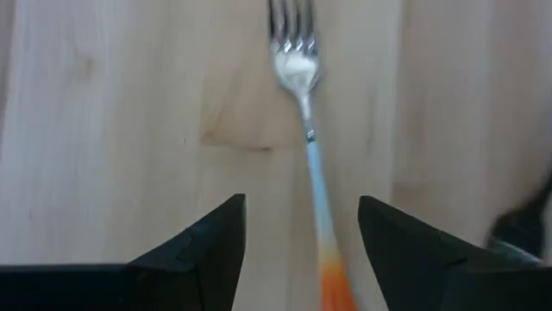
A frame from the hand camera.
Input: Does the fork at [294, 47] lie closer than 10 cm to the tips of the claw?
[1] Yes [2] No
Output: [1] Yes
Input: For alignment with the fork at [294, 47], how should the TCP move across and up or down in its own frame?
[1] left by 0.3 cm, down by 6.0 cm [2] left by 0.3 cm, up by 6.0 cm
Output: [2] left by 0.3 cm, up by 6.0 cm
